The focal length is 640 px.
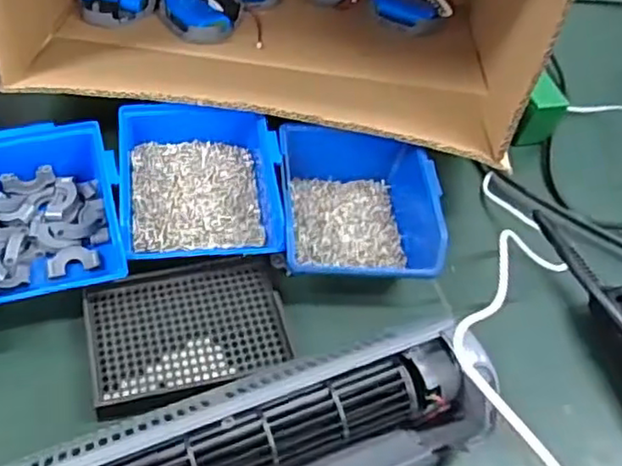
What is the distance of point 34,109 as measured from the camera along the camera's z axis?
562mm

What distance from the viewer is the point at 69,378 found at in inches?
17.02

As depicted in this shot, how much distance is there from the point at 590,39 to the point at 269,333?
64.1 cm

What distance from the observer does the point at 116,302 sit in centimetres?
44.9

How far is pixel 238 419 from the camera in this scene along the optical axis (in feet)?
1.203

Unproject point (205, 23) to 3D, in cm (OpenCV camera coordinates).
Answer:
(-9.9, -19.8, 57.9)

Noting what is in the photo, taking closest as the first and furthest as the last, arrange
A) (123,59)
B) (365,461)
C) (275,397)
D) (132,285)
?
1. (275,397)
2. (365,461)
3. (132,285)
4. (123,59)

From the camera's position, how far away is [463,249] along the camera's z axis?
55.2 cm

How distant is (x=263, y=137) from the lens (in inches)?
19.17

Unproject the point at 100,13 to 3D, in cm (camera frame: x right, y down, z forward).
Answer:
(-20.3, -21.3, 57.9)

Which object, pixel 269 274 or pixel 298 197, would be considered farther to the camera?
pixel 298 197

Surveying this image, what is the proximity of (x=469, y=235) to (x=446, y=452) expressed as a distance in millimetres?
187

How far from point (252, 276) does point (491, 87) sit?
0.272 m

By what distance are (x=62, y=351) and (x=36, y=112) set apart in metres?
0.244

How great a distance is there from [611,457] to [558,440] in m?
0.031

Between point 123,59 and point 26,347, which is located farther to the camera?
point 123,59

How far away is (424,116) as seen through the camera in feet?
1.839

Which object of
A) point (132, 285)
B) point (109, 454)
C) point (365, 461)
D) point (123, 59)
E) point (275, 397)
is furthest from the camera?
point (123, 59)

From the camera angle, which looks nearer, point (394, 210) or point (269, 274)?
point (269, 274)

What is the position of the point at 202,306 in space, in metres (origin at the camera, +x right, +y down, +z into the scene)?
(-0.079, 0.052, 0.462)

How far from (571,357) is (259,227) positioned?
0.238 m

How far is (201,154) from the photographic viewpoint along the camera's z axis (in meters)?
0.516

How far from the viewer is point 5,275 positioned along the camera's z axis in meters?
0.436
